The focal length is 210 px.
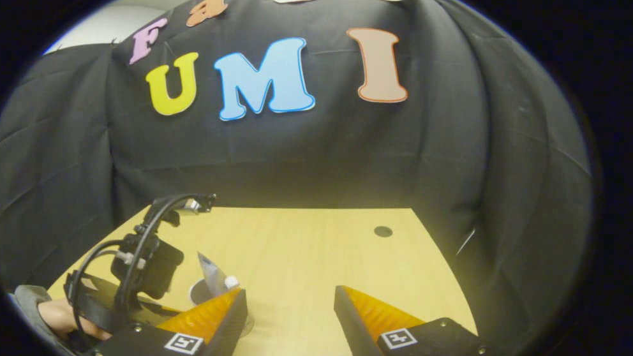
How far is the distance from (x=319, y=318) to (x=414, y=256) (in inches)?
10.79

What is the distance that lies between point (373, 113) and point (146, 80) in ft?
3.164

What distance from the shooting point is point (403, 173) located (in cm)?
59.9

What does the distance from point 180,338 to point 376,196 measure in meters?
0.647

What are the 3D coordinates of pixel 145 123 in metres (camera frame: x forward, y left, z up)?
(0.649, 0.741, 0.319)

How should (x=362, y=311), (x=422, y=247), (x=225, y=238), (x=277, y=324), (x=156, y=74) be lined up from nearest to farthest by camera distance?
(x=362, y=311), (x=277, y=324), (x=422, y=247), (x=225, y=238), (x=156, y=74)

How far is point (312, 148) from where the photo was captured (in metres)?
0.619

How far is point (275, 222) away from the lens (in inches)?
22.82

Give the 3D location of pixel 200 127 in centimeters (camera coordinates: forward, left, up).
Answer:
(65.7, 42.3, 22.9)

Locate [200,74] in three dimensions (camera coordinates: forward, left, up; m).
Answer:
(0.586, 0.406, 0.467)

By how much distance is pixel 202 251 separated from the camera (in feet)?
1.416

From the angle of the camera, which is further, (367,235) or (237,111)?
(237,111)

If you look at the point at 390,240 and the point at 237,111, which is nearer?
the point at 390,240

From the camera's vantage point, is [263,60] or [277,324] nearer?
[277,324]

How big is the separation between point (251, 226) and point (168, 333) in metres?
0.529

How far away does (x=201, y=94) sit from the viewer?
2.015 feet

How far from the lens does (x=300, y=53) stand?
51.2cm

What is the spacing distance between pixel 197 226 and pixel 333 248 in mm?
429

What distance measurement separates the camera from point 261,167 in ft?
2.195

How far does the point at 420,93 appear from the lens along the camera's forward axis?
1.636ft

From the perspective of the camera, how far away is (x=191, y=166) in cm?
70.7

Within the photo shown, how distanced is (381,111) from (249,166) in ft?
1.546

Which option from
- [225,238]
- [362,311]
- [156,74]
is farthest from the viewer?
[156,74]
